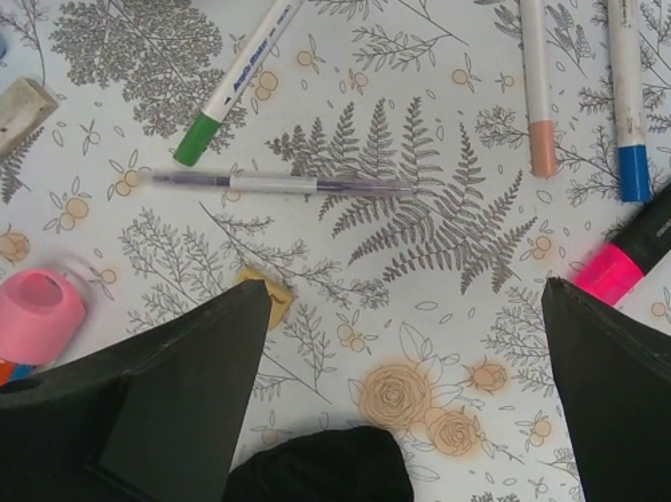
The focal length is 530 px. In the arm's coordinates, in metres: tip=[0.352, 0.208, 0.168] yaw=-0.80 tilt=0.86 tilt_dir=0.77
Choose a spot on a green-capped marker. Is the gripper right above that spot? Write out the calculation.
Green-capped marker: at (242, 68)
Going straight down, the gripper lands at: (406, 253)
Gap right in the image ~ -0.090 m
Gap up in the image ~ 0.101 m
Image right, in the arm's axes = (cos(yaw), sin(yaw)) = (cos(-0.80), sin(-0.80)) = (0.697, -0.717)
Image up, in the arm's axes = (-sin(yaw), cos(yaw)) = (0.717, 0.697)
Move = gap right * image right + gap up * image up = -0.090 * (0.697, -0.717) + 0.101 * (0.717, 0.697) = (0.010, 0.135) m
Target = tip + move = (0.352, 0.208) + (0.010, 0.135) = (0.362, 0.343) m
Distance to move = sqrt(0.010**2 + 0.135**2) = 0.135 m
Lined up (within 0.02 m)? 0.135 >= 0.02, so no
